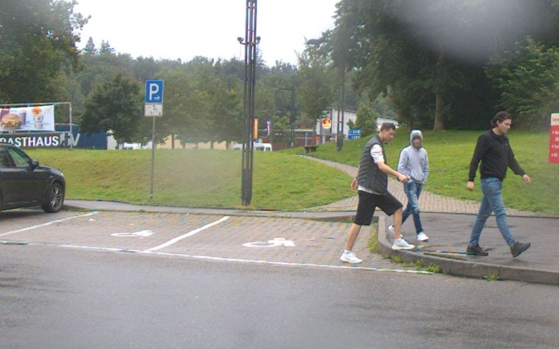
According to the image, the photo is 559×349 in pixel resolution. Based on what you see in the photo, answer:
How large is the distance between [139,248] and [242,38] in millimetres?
9008

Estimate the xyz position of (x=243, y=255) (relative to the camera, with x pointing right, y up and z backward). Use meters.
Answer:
(-0.54, -1.15, -14.10)

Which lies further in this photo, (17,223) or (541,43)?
(541,43)

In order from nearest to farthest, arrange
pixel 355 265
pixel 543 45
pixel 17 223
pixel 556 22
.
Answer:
pixel 355 265 < pixel 17 223 < pixel 543 45 < pixel 556 22

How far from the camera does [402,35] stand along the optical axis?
47402 millimetres

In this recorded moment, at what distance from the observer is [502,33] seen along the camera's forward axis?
144ft

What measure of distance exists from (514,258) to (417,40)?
39448 millimetres

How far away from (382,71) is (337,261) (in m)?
36.0

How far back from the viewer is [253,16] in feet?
75.9

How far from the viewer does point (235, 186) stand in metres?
26.5

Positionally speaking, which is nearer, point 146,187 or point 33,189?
point 33,189

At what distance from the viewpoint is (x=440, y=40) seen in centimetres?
4392

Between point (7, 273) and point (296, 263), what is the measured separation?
3.77 m

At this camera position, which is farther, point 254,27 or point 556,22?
point 556,22

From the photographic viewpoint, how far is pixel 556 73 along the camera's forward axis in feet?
130

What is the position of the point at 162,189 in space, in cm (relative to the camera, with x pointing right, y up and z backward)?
(-341, -42, -2773)

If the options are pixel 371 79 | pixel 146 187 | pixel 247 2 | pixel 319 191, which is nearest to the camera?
pixel 247 2

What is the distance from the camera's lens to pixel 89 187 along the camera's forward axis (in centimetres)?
2948

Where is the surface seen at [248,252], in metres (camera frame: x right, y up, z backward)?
(-0.48, -1.14, -14.55)

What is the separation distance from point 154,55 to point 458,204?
364 inches

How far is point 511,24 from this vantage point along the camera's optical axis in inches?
1699

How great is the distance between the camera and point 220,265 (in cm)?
1281

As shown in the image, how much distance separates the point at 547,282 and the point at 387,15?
3477 centimetres
